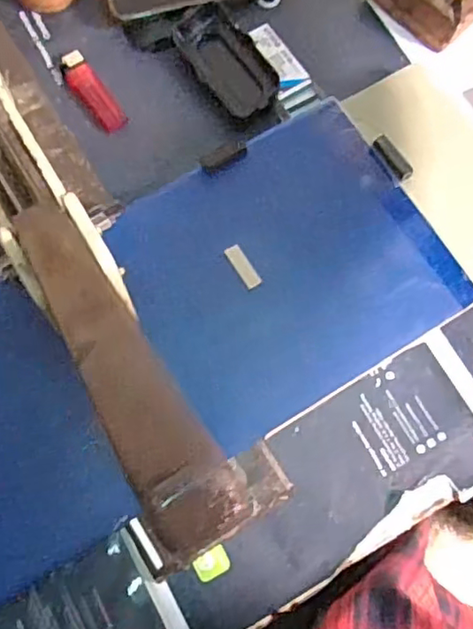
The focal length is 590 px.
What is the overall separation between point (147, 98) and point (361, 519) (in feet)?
1.298

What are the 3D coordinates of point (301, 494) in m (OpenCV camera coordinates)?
(0.050, 0.137, 0.446)

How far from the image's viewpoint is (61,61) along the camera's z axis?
1.741 ft

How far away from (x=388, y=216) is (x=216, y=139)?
0.532ft

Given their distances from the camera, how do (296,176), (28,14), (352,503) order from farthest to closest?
1. (28,14)
2. (296,176)
3. (352,503)

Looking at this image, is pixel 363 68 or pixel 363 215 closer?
pixel 363 215

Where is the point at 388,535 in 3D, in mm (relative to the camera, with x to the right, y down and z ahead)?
(113, 165, 440)

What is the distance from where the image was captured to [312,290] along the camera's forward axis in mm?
482

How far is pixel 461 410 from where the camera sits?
1.535ft

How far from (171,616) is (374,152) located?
1.289ft

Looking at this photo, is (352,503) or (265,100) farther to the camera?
(265,100)

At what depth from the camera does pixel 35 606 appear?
0.414 metres

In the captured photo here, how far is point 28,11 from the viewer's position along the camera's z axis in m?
0.562

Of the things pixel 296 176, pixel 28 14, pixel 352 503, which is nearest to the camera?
pixel 352 503

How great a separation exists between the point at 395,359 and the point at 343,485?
10.9 cm

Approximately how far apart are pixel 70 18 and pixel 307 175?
27.4 centimetres

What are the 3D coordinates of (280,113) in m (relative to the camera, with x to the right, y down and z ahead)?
(0.039, -0.176, 0.521)

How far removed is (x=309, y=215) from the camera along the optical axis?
19.41 inches

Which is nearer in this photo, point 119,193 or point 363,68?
point 119,193

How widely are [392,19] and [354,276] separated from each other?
0.273m

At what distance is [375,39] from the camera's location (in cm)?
57.5

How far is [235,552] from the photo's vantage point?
0.426 m

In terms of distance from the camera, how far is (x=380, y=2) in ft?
1.866
